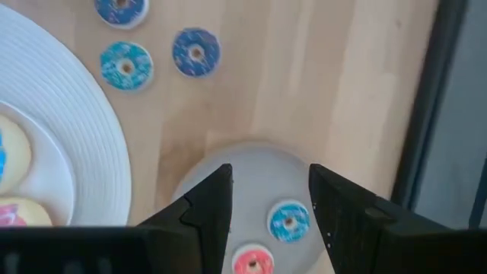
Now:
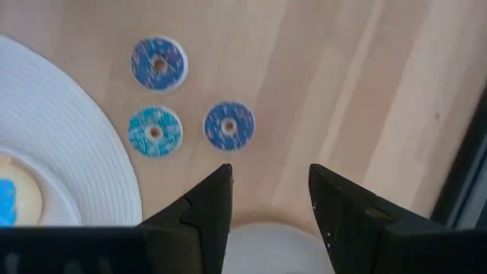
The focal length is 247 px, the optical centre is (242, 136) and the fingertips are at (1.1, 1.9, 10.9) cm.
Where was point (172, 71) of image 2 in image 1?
[134, 4]
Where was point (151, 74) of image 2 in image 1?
[114, 8]
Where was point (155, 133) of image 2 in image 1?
[127, 69]
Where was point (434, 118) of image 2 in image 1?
[395, 25]
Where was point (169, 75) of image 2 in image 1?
[131, 8]
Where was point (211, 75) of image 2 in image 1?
[172, 5]
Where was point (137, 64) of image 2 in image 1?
[99, 1]
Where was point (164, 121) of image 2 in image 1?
[133, 53]
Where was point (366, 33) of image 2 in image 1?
out of view
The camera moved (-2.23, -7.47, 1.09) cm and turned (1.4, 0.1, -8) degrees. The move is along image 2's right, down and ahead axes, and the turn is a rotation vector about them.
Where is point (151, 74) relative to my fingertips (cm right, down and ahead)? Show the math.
In image 1: (114, 8)
Lens distortion: small
Without the rotation = (114, 8) rotated by (-1.4, -0.1, 8) degrees = (134, -1)
Disparity in y = -1 - 74 = -75 px
Pixels from centre = -1 - 136 = -137 px
Depth = (focal length * move down - pixels from centre * move ahead) / disparity = (247 * (-7.47) - (-137) * 1.09) / (-75) = (-1845.09 - (-149.33)) / (-75) = -1695.76 / (-75) = 22.6 cm
Right of the camera = (x - centre x) * depth / focal length = (151 - 242) * 22.6 / 247 = -8.3 cm
Down from the camera = (y - centre y) * depth / focal length = (74 - 136) * 22.6 / 247 = -5.7 cm
From the fingertips = (right, down, depth) - fingertips = (-8.3, -5.7, 22.6) - (1.1, 1.9, 10.9) = (-9.4, -7.6, 11.7) cm
Is that point where the fingertips would close? no
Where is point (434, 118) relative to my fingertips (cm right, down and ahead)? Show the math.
In image 1: (395, 25)
Lens distortion: small
Without the rotation = (395, 25) rotated by (-1.4, -0.1, 8) degrees = (406, 54)
Disparity in y = 54 - 118 = -64 px
Pixels from centre = 54 - 136 = -82 px
Depth = (focal length * move down - pixels from centre * move ahead) / disparity = (247 * (-7.47) - (-82) * 1.09) / (-64) = (-1845.09 - (-89.38)) / (-64) = -1755.71 / (-64) = 27.4 cm
Right of the camera ~ 21.6 cm
Down from the camera ~ -2.1 cm
From the fingertips = (right, down, depth) - fingertips = (21.6, -2.1, 27.4) - (1.1, 1.9, 10.9) = (20.5, -4.0, 16.5) cm
Is that point where the fingertips would close? no
